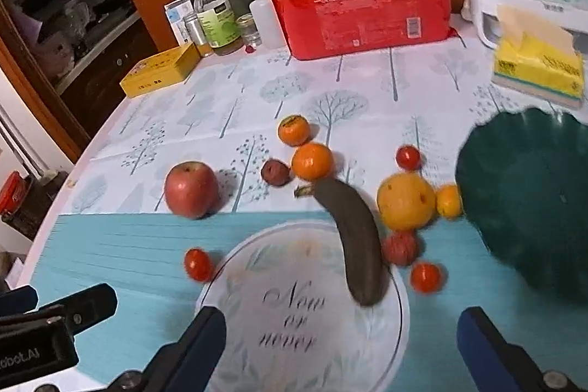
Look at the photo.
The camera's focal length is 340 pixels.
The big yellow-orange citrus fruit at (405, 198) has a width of 2 in.
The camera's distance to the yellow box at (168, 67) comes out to 23 in.
